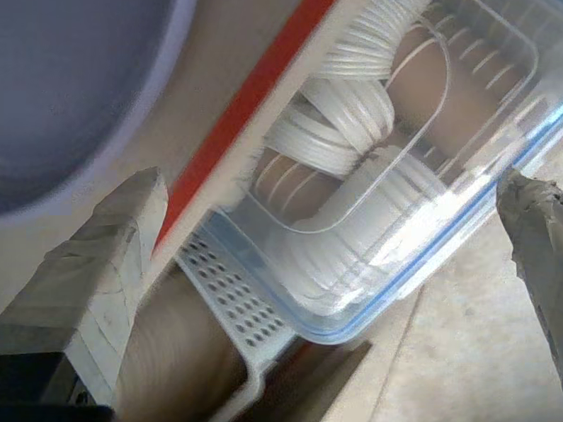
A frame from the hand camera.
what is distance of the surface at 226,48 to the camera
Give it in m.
Its depth is about 0.157 metres.
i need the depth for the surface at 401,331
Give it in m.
Depth: 0.661 metres.
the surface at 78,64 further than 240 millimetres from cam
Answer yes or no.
no
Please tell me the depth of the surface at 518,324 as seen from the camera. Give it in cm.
Close to 58.8 centimetres.
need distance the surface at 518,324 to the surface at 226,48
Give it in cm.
Around 58.0 centimetres.
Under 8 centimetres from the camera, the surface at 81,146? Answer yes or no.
no
